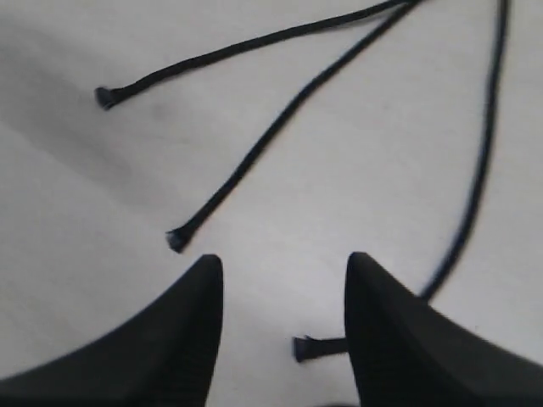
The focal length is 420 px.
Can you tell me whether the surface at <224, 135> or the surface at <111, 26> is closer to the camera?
the surface at <224, 135>
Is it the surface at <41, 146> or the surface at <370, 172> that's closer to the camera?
the surface at <370, 172>
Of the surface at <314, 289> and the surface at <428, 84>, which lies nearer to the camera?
the surface at <314, 289>
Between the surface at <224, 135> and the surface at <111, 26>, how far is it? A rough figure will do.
~15 centimetres
